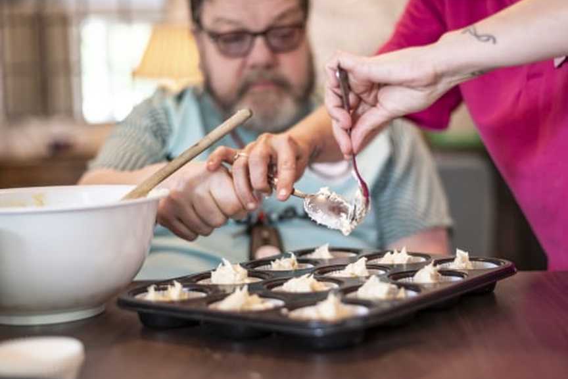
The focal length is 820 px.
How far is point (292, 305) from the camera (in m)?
0.80
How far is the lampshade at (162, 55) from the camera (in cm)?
277.0
